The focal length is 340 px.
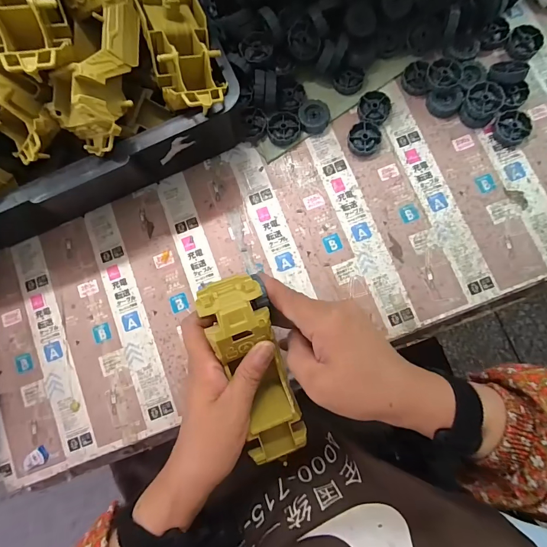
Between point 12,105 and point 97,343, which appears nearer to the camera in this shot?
point 12,105

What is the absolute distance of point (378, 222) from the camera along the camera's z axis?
0.401 metres

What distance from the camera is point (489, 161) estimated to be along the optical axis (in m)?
0.402

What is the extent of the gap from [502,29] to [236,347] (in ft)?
1.592

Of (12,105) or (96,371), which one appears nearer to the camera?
(12,105)

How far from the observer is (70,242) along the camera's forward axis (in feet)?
1.365

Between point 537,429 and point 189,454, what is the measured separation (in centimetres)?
25.5

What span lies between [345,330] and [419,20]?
1.285ft

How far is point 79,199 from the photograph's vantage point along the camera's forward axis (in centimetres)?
36.6

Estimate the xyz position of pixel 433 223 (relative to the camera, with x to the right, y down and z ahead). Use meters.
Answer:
(0.186, -0.058, 0.397)

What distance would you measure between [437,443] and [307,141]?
1.121ft

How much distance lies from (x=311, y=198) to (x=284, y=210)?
3.5cm

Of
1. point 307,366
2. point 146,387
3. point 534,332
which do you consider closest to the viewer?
point 307,366

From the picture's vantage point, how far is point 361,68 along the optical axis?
418 millimetres

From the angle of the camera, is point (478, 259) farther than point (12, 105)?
Yes

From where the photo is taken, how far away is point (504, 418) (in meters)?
0.252

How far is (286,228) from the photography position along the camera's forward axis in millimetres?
406

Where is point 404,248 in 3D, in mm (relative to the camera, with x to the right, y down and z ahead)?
(151, -29, 395)

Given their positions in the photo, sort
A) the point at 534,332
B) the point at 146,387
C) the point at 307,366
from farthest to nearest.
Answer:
the point at 534,332 → the point at 146,387 → the point at 307,366

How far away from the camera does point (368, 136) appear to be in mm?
403

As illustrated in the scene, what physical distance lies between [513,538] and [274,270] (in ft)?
0.950

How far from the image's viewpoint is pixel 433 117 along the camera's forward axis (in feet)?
1.365

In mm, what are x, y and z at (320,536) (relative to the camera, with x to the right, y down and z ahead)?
(35, 196, 256)
